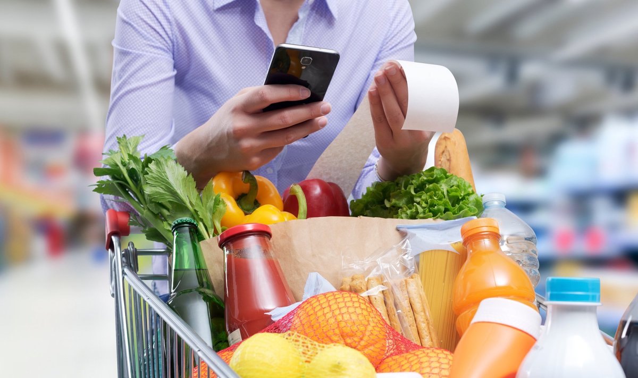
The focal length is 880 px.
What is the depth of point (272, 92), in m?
1.015
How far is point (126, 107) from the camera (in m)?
1.282
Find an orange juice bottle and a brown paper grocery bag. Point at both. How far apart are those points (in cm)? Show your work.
Orange juice bottle: at (487, 273), depth ≈ 82.9 cm
Brown paper grocery bag: at (316, 247), depth ≈ 97.2 cm
Offset in the image plane ≈ 16.2 cm
Depth offset = 97.2 - 82.9 = 14.3 cm
Distance = √(offset in the image plane² + depth offset²) = √(16.2² + 14.3²) = 21.6 cm
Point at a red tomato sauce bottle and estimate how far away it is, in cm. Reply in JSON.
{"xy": [251, 279], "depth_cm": 89.7}
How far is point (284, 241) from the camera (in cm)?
96.7
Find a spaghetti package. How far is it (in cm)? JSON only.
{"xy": [439, 270], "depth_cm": 95.6}
